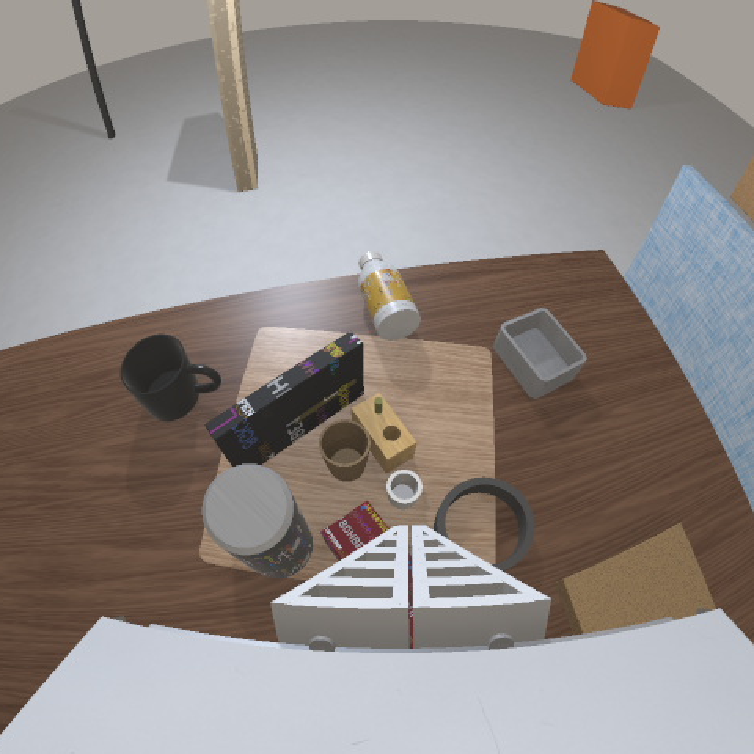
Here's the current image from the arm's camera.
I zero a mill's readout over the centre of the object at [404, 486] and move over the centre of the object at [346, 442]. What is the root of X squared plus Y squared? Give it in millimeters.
approx. 62 millimeters

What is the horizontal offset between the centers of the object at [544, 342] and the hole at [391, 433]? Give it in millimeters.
approx. 205 millimeters

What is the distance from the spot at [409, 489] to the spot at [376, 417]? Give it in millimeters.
approx. 76 millimeters

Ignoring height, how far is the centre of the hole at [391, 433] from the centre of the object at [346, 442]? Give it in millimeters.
approx. 46 millimeters

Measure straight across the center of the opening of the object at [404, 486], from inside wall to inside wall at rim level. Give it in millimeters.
approx. 25 millimeters

